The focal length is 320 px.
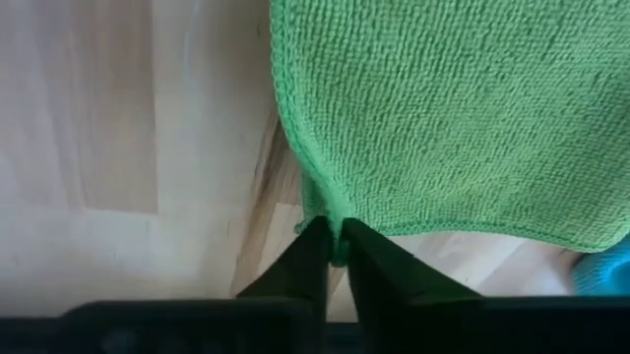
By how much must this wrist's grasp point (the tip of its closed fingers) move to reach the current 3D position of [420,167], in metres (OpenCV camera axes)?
(0.029, -0.022, 0.008)

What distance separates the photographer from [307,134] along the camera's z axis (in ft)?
0.34

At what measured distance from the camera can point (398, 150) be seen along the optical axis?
0.11 metres

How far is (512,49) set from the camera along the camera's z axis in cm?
9.5

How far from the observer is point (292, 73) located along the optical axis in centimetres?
9.1

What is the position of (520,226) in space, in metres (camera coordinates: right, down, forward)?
(0.091, 0.022, 0.140)

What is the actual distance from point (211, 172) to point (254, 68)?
41 millimetres

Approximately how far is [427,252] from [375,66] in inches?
4.03

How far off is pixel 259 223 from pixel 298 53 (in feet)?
0.23

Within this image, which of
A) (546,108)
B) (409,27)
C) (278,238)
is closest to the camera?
(409,27)

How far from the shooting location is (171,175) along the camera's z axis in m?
0.11

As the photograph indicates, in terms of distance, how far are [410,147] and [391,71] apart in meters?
0.03

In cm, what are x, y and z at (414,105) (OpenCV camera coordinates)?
(3.3, -2.3, 10.3)

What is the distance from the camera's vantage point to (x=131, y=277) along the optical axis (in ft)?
0.47

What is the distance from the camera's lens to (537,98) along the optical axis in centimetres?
10.7

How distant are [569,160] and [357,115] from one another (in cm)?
8.8

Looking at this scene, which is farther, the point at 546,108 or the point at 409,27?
the point at 546,108

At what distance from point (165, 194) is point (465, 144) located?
0.11 meters

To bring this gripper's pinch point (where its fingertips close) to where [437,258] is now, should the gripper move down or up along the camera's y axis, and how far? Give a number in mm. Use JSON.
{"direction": "down", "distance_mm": 23}

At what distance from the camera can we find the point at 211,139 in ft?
0.34

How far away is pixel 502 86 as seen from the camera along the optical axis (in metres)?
0.10

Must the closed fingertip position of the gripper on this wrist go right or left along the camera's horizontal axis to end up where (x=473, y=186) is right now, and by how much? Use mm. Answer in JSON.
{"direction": "right", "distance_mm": 53}

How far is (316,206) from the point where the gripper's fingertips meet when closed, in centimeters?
1.5

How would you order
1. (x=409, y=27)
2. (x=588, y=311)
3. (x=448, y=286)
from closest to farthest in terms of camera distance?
(x=588, y=311) < (x=448, y=286) < (x=409, y=27)

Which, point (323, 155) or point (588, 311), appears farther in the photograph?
point (323, 155)

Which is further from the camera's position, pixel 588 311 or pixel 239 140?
pixel 239 140

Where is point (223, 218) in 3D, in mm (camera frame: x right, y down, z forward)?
(-35, 17, 126)
